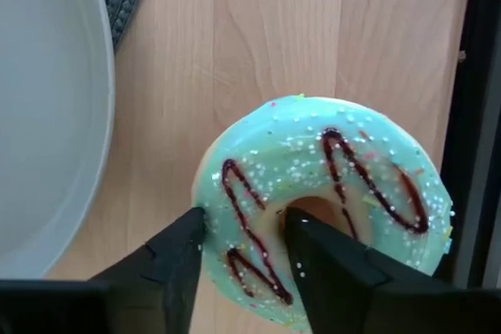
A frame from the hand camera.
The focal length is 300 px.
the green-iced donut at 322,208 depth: 9 cm
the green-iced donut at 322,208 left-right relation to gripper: Right
